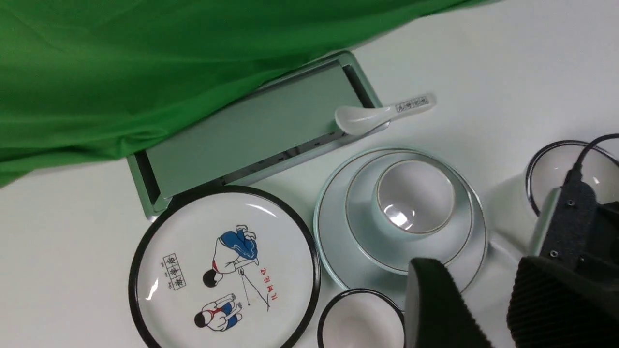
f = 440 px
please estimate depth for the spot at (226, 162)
Depth: 0.472 meters.
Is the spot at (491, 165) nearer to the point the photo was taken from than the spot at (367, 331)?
Nope.
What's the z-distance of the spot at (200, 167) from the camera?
Maybe 0.470 meters.
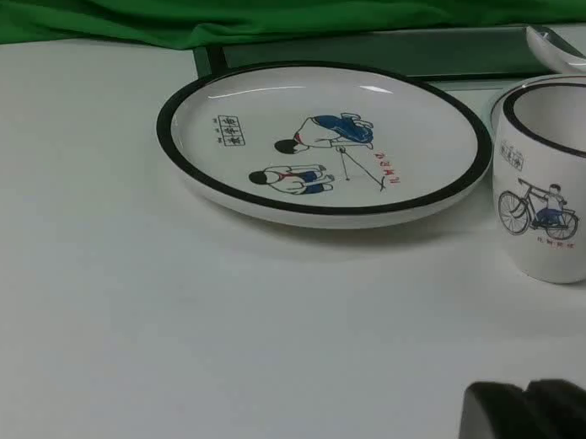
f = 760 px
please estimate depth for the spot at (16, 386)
Depth: 0.291 meters.
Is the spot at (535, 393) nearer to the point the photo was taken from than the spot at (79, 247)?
Yep.
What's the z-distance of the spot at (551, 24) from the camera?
Maybe 0.659 meters.
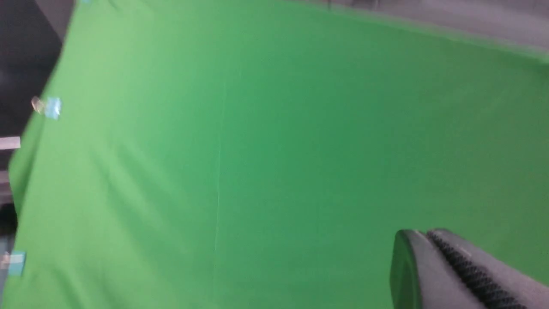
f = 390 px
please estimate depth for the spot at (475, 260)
Depth: 0.096 meters.
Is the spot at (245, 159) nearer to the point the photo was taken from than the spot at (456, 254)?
Nope.
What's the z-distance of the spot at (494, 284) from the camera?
Maybe 0.087 meters.
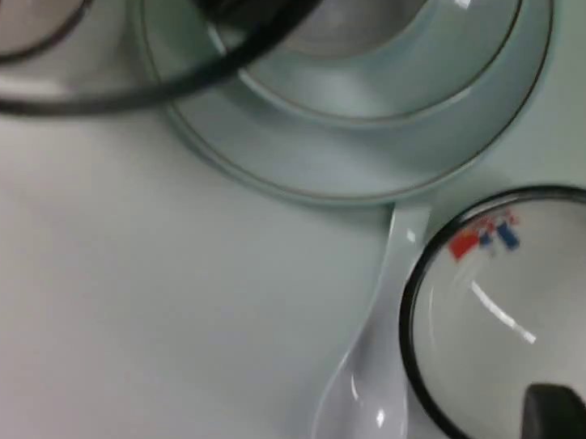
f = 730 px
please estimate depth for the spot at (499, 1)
Depth: 0.303 meters.
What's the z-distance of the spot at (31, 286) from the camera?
Maybe 0.343 meters.
